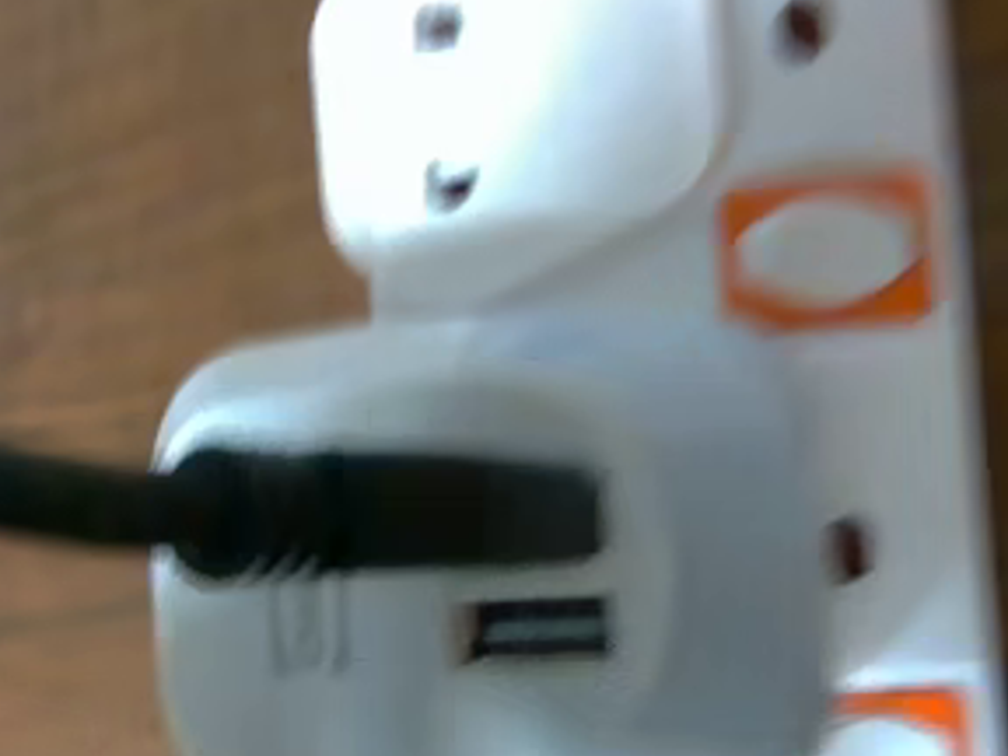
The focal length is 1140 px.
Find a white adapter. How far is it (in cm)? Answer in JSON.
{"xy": [407, 701], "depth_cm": 10.0}
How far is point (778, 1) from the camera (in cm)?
11.6
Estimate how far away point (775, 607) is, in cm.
9.0
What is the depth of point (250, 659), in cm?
10.8
